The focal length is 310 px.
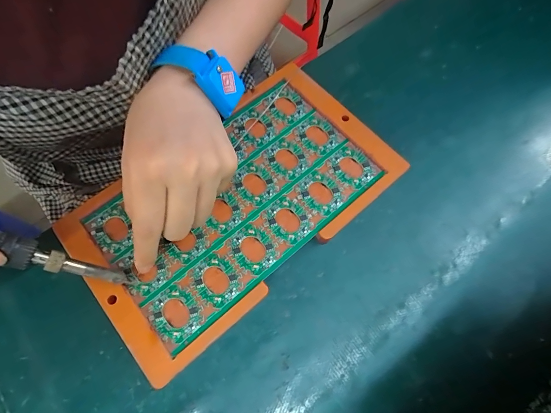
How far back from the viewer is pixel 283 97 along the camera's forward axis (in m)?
0.272

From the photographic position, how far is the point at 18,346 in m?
0.202

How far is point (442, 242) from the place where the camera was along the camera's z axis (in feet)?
0.802

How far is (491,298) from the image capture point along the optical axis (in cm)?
23.2

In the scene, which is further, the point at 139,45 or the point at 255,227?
the point at 255,227

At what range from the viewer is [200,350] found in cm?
19.8

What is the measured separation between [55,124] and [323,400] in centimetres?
26.0

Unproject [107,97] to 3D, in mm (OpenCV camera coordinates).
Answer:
(-109, -71, 195)

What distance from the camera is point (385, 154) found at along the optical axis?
25.0 cm

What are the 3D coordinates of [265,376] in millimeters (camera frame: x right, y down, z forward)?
(-7, 114, 207)

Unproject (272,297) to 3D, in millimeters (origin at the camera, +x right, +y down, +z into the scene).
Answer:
(-3, 65, 221)

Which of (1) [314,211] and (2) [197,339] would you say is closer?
(2) [197,339]

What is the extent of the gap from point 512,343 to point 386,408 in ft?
0.328

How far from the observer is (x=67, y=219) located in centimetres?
22.2

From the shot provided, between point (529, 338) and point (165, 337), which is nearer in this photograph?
point (165, 337)

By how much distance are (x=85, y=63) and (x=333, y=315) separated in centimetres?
23.9

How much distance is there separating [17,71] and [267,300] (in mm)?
219

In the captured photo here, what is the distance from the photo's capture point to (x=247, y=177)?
24.4cm

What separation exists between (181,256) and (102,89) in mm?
120

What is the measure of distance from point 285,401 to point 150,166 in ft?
0.561

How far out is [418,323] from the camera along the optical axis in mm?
223
